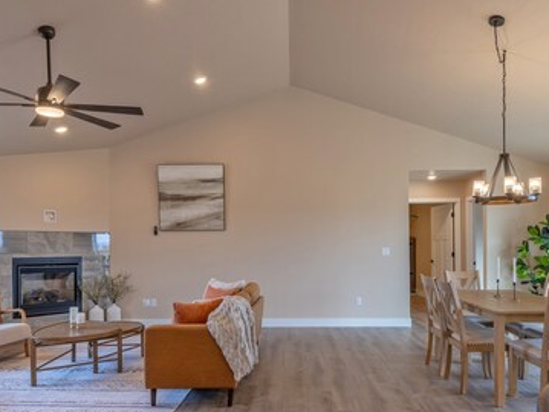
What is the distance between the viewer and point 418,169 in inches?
260

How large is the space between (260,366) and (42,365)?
2336 millimetres

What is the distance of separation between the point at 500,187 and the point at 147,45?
539cm

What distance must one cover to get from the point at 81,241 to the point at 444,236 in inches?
260

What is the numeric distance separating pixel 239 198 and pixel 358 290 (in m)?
2.35

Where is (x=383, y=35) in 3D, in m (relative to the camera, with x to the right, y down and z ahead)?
(1.12, -1.71, 4.53)

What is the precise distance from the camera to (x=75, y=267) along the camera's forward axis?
6505mm

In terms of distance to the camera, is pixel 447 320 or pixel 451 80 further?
pixel 451 80

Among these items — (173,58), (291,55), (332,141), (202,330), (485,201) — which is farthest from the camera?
(332,141)

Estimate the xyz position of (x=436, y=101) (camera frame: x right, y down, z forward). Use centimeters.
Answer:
(211, -132, 562)

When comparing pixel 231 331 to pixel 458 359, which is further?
pixel 458 359

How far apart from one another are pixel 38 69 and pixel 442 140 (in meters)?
5.38

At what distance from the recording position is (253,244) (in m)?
6.61

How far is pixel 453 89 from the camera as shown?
16.9 feet

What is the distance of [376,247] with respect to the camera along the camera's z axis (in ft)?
21.4

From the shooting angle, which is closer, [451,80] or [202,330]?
[202,330]

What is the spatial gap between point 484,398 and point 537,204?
14.3 ft

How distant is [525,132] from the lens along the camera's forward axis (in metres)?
5.61

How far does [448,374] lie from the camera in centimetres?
389

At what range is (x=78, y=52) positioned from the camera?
13.5 feet

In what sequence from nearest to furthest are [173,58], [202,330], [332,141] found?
[202,330]
[173,58]
[332,141]

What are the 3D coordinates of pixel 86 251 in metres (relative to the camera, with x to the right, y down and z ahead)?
(-2.90, 0.74, 6.59)

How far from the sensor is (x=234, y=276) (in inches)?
259
